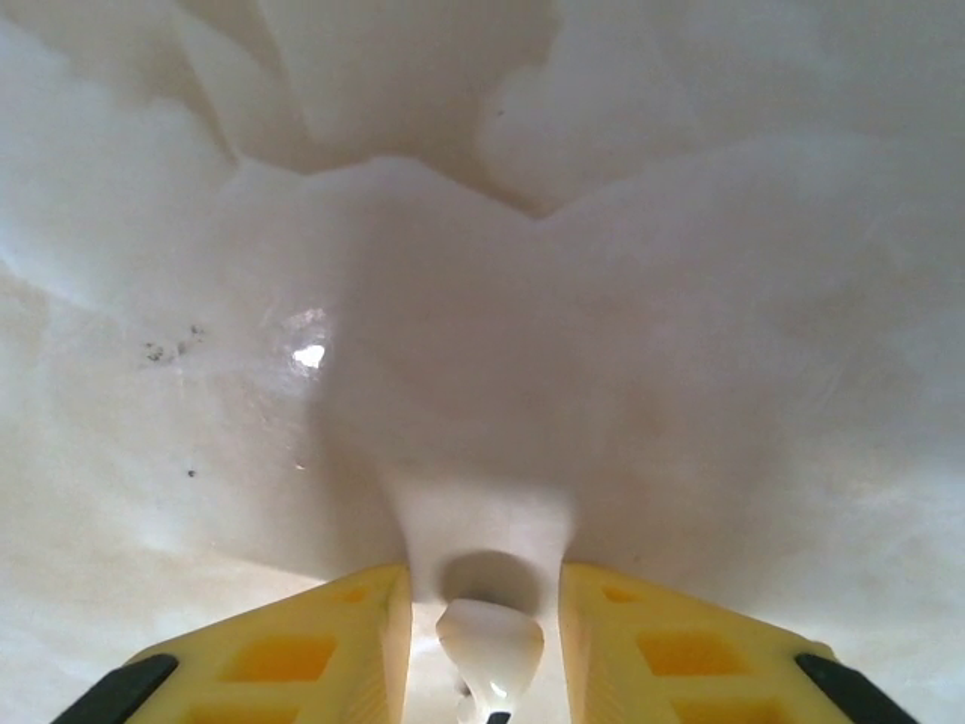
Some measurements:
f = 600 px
### Report the horizontal and vertical correction that brings the gripper in line with the earbud at pixel (x=490, y=647). Answer in a sentence.
The planar move that aligns the end effector with the earbud at pixel (x=490, y=647) is 1 mm right and 3 mm down.

